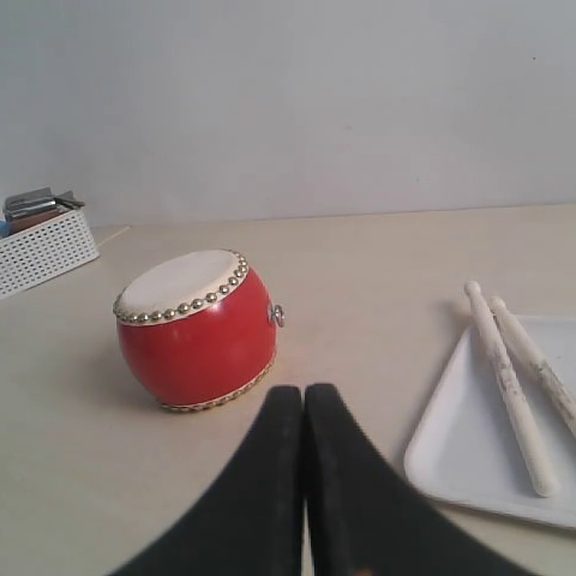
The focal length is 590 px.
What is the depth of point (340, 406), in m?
0.103
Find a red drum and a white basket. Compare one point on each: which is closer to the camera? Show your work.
Red drum: pixel (197, 318), depth ≈ 47.6 cm
White basket: pixel (59, 245), depth ≈ 100.8 cm
Comparison: 47.6 < 100.8
Answer: red drum
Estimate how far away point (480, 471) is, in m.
0.370
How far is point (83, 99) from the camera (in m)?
1.039
